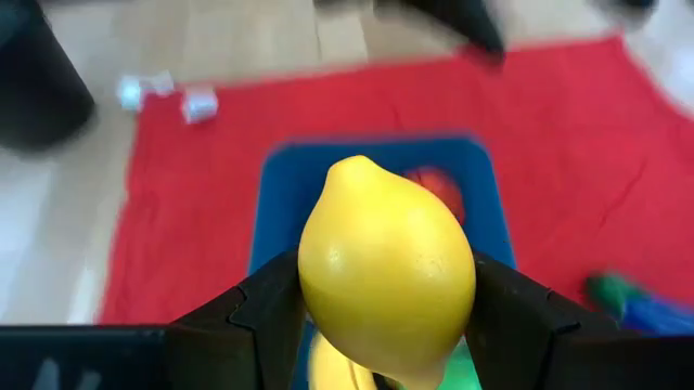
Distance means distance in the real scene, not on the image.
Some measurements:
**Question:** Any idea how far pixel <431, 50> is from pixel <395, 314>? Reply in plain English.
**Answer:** The distance is about 0.322 m.

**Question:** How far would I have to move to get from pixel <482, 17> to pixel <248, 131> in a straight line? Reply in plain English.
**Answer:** Around 0.213 m, point to point.

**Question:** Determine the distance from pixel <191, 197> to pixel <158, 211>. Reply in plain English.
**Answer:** Just about 0.026 m.

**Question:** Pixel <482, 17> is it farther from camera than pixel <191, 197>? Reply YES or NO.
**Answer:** NO

